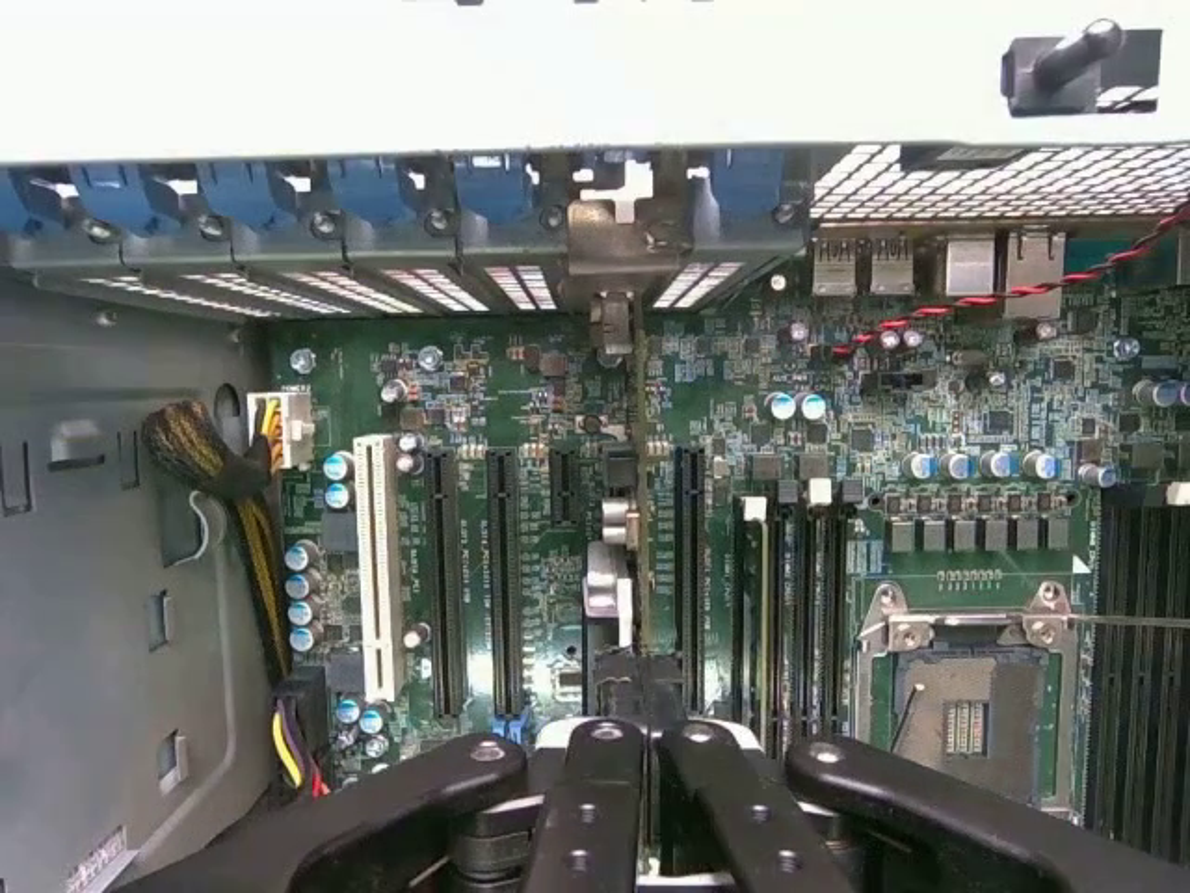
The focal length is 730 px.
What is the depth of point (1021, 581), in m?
0.247
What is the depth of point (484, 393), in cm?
24.1
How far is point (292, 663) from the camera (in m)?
0.249
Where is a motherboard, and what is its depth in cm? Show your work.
Position in the image: (861, 531)
Opposite edges: (285, 517), (1101, 548)
Span in the image = √((1101 − 285)² + (548 − 517)²) = 817 px
Real span ≈ 27.6 cm
Distance = focal length × real span ÷ span in the image = 730 × 27.6 ÷ 817 = 24.7 cm
